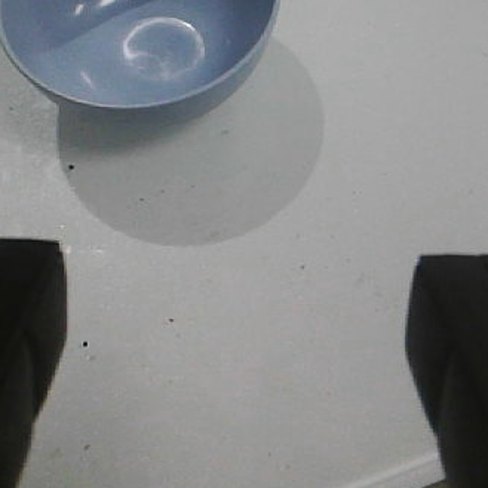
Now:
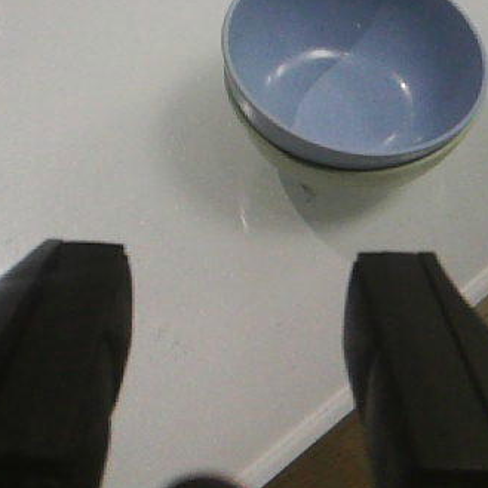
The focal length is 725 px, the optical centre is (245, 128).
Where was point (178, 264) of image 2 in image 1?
[391, 207]
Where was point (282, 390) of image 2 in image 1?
out of view
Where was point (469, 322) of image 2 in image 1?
on the gripper
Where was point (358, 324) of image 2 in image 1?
on the gripper
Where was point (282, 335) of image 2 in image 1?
out of view
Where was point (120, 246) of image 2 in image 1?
on the gripper
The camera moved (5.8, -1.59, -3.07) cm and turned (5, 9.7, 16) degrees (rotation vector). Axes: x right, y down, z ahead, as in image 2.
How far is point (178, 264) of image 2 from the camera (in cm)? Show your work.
Same point in image 1: (391, 207)
Lens distortion: small
With the camera's turn undone = (391, 207) rotated by (-5, -9.7, -16) degrees = (293, 242)
Disparity in x = 293 - 178 = 115 px
Pixels from centre = 293 - 245 = 48 px
Depth = (focal length * move right - pixels from centre * move ahead) / disparity = (725 * 5.8 - 48 * (-3.07)) / 115 = (4205 - (-147.36)) / 115 = 4352.36 / 115 = 37.8 cm
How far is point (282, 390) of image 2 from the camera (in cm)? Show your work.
Same point in image 1: out of view, so can't triangulate
Estimated depth: about 34.0 cm
